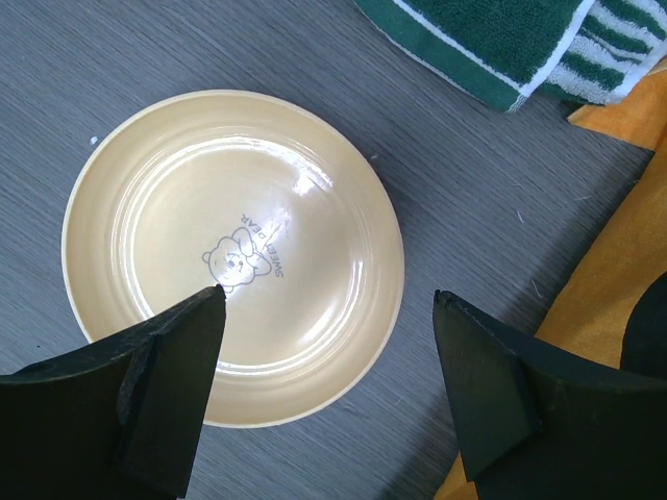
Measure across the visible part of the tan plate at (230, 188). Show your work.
True span ≈ 19.5 cm
Opposite edges: (94, 153), (379, 351)
Span in pixels = sqrt((379 - 94)^2 + (351 - 153)^2) = 347 px
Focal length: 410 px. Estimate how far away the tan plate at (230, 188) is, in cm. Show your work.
Depth = focal length * true span / span in pixels = 410 * 19.5 / 347 = 23.0 cm
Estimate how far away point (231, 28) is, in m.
0.235
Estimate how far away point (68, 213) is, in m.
0.230
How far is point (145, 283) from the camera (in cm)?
26.1
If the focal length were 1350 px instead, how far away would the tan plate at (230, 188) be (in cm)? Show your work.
Depth = focal length * true span / span in pixels = 1350 * 19.5 / 347 = 75.9 cm
